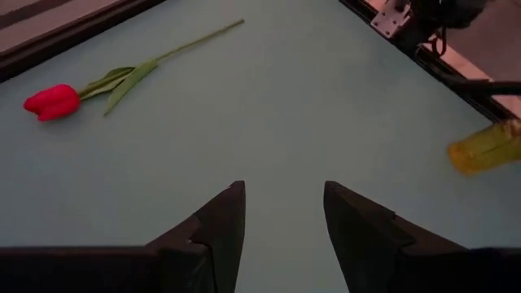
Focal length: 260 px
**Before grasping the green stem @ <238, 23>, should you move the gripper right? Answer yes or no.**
no

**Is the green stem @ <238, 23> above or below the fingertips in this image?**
In the image, the green stem @ <238, 23> is above the fingertips.

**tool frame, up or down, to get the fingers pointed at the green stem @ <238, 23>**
In the tool frame, the vertical direction toward the green stem @ <238, 23> is up.

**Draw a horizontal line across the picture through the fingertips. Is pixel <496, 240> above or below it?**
Pixel <496, 240> appears below the fingertips in the picture.

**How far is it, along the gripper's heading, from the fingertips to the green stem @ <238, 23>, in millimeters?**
The along-axis distance from the fingertips to the green stem @ <238, 23> works out to 394mm.

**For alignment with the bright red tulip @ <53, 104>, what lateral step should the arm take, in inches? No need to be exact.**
The horizontal offset in the image from the tool tip to the bright red tulip @ <53, 104> is 9in left.

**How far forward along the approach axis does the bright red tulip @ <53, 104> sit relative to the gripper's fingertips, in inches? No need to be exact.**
Along the tool axis, the bright red tulip @ <53, 104> sits beyond the tool tip by 7in.

